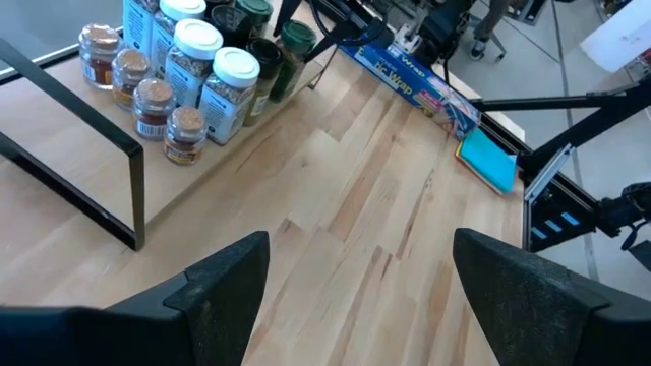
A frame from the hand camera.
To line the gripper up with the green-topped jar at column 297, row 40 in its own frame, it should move 5 cm to the left and 8 cm up.
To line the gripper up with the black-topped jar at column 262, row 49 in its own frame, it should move 8 cm to the left and 7 cm up.
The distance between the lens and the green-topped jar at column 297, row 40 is 39 cm.
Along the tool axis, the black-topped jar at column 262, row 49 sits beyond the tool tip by 29 cm.
